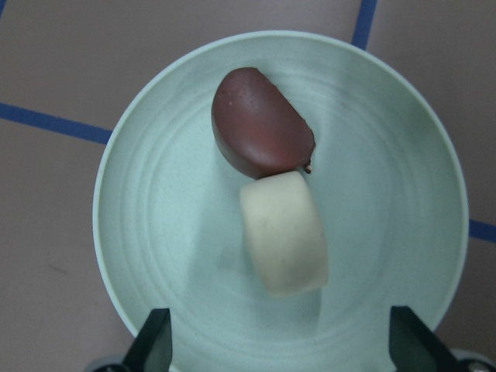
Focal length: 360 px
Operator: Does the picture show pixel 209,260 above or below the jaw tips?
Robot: Pixel 209,260 appears above the jaw tips in the picture.
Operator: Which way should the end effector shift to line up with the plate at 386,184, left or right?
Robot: Right!
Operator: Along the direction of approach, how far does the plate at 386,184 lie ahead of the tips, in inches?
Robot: Estimated 2.2 inches.
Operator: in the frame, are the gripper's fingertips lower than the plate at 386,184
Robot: Yes.
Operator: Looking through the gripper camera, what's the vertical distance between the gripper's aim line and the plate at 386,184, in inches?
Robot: Offset is 2.1 inches up.
